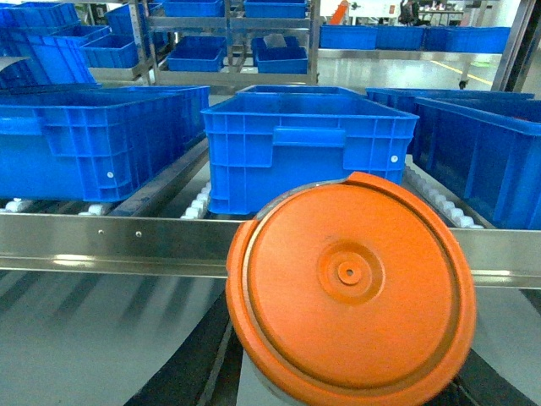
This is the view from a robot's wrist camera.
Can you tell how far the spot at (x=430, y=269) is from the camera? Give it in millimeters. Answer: About 66 mm.
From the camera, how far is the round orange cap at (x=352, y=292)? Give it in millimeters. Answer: About 65 mm from the camera.
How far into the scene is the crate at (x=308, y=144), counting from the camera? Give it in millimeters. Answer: It's roughly 488 mm from the lens.
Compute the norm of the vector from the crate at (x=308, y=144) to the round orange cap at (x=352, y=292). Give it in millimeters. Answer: About 438 mm apart.
